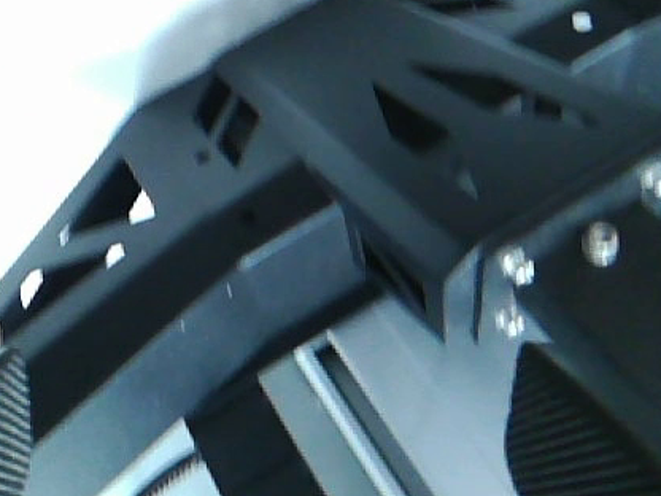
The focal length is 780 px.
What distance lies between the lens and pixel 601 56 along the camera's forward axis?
0.972 feet

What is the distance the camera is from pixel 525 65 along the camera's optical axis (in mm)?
271

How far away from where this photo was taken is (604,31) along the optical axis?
0.982 ft

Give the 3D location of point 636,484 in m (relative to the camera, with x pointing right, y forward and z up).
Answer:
(0.035, 0.097, -0.027)

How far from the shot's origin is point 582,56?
0.30m

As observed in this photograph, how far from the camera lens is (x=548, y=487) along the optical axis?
11.7 centimetres

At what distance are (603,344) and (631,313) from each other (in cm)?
1.2

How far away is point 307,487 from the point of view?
0.09 meters

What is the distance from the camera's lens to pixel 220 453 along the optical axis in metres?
0.09

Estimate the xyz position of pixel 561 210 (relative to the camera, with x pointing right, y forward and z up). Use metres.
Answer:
(0.065, 0.227, 0.011)

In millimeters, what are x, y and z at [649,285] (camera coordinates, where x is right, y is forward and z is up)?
(88, 230, -10)

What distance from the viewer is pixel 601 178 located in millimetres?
229

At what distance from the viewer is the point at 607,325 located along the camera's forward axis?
228 mm
